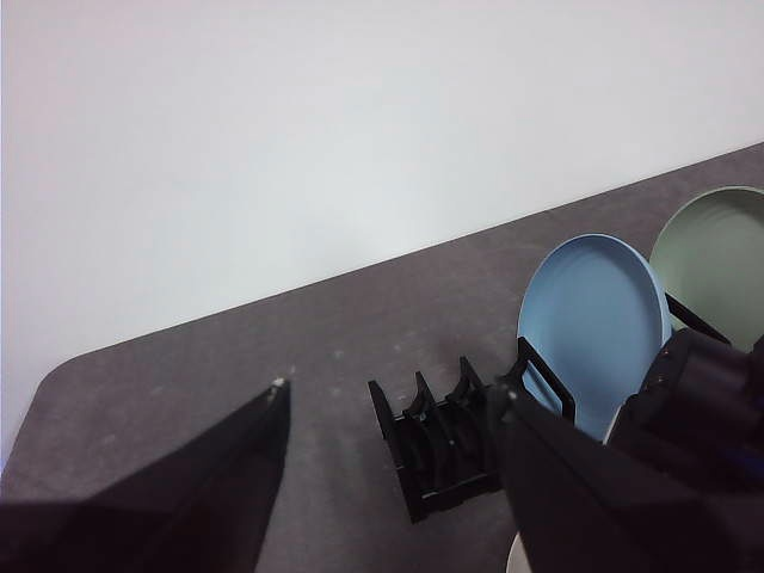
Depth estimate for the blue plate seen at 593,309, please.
546 millimeters.

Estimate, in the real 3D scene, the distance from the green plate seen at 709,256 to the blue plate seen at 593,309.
152 millimeters.

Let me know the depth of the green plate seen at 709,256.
583 millimeters.

